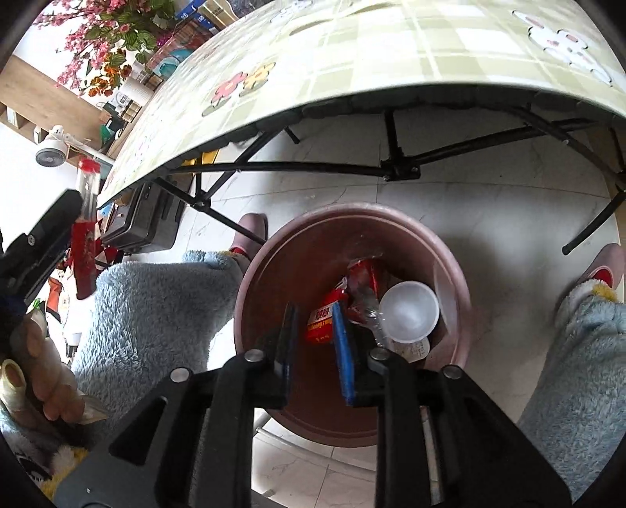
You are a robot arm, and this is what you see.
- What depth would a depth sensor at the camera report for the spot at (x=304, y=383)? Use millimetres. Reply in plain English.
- Looks like 298 mm.
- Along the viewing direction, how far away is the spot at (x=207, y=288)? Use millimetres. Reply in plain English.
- It's roughly 391 mm from the lens.
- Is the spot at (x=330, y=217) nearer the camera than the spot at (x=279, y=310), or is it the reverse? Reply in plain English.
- That's the spot at (x=330, y=217).
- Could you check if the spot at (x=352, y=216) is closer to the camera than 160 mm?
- No
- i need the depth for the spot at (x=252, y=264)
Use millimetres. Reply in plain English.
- Roughly 293 mm.
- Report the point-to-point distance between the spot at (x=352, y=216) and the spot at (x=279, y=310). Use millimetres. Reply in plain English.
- roughly 173 mm
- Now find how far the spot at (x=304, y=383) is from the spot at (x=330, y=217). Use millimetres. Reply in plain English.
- About 226 mm apart.
